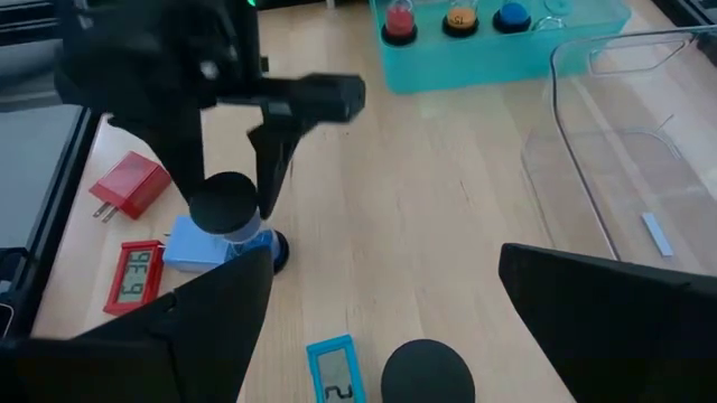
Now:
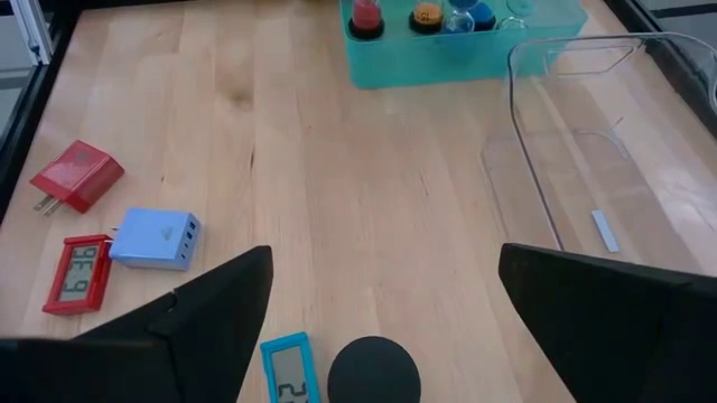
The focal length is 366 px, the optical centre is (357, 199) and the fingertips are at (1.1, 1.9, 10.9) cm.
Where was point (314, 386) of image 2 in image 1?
[360, 389]
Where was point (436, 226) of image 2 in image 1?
[477, 229]
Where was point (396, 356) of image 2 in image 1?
[448, 359]
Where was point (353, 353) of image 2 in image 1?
[404, 356]
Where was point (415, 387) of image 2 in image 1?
[468, 390]
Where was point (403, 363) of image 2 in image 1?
[456, 366]
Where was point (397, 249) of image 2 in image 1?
[437, 252]
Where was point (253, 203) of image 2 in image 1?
[295, 210]
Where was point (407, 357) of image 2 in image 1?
[459, 360]
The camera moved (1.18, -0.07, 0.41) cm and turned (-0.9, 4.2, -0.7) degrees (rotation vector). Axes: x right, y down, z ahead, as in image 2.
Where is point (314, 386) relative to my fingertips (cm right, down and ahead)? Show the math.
In image 1: (360, 389)
Lens distortion: small
With the camera's turn undone = (360, 389) rotated by (0.9, -4.2, 0.7) degrees = (331, 382)
Disparity in x = 331 - 314 = 17 px
Pixels from centre = 331 - 357 = -26 px
Depth = (focal length · move right - pixels from centre · move ahead) / disparity = (366 · 1.18 - (-26) · 0.41) / 17 = (431.88 - (-10.66)) / 17 = 442.54 / 17 = 26.0 cm
Right of the camera ≈ -3.1 cm
Down from the camera ≈ 13.4 cm
From the fingertips = (right, down, depth) - fingertips = (-3.1, 13.4, 26.0) - (1.1, 1.9, 10.9) = (-4.2, 11.5, 15.1) cm
Is that point where the fingertips would close? no
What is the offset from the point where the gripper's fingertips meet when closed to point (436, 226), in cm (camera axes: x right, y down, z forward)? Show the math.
In image 1: (477, 229)
Lens distortion: small, but the parallax is too slight for a reliable depth
Depth by eye ≈ 33.1 cm
Right of the camera = (x - centre x) · depth / focal length = (436 - 357) · 33.1 / 366 = 7.1 cm
Down from the camera = (y - centre y) · depth / focal length = (226 - 199) · 33.1 / 366 = 2.4 cm
From the fingertips = (right, down, depth) - fingertips = (7.1, 2.4, 33.1) - (1.1, 1.9, 10.9) = (6.0, 0.5, 22.2) cm
Is that point where the fingertips would close? no
